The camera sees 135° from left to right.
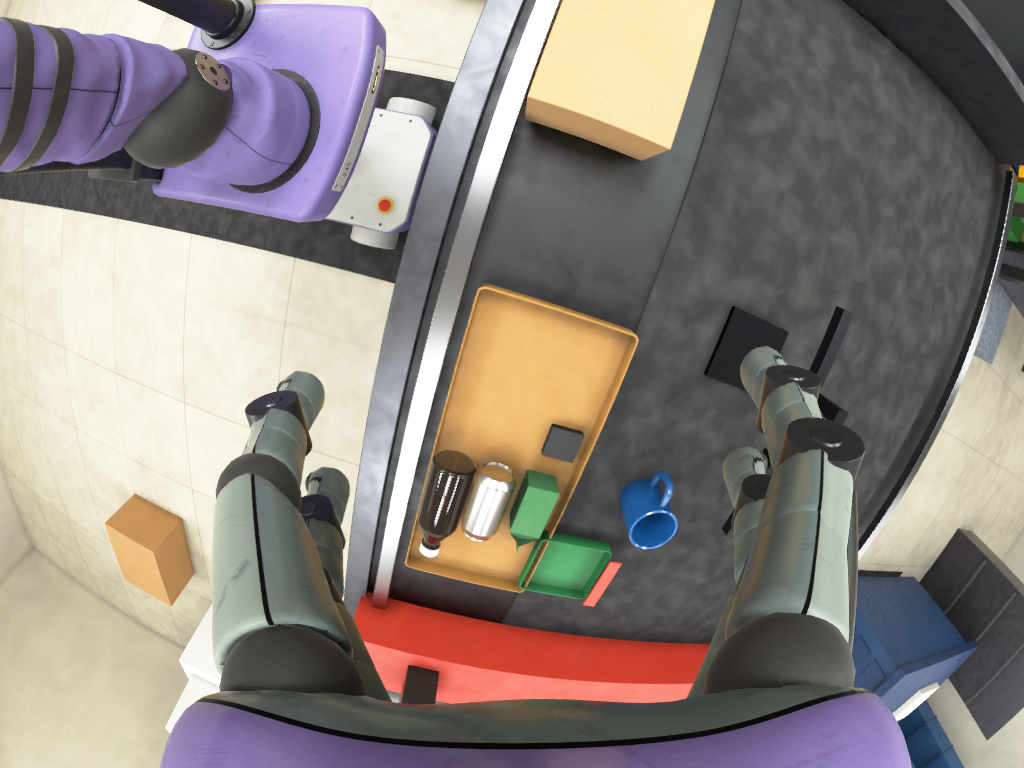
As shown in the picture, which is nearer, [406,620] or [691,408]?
[691,408]

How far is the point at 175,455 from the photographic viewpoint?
1660 mm

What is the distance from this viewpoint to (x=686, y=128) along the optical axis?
1.560 ft

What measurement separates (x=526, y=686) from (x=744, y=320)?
760 millimetres

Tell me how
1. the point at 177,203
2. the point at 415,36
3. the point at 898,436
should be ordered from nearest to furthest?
the point at 898,436 < the point at 415,36 < the point at 177,203

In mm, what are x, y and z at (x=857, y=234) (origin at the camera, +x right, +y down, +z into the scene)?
(551, -238, 510)

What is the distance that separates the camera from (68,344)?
143.5cm

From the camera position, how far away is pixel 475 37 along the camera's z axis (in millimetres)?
414

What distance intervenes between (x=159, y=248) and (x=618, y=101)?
1821 mm

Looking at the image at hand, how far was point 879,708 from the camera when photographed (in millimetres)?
22

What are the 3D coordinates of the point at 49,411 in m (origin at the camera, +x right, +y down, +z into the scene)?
(-2.863, 0.170, 1.585)

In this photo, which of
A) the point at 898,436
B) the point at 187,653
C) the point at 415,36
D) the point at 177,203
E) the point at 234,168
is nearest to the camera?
the point at 234,168

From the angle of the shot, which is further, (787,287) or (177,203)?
(177,203)

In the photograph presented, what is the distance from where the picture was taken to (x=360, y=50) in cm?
38.1

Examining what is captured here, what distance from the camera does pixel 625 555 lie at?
72.8cm

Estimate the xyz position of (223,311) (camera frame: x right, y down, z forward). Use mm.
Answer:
(-1116, -280, 1410)

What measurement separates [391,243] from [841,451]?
4.335 ft

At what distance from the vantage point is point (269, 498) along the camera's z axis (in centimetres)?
6.6

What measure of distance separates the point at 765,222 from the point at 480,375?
465 mm

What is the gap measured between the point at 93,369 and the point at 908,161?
3.02m

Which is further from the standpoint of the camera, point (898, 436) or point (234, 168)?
point (898, 436)

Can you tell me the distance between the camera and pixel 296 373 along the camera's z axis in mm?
126

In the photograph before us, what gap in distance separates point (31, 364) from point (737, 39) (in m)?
3.43
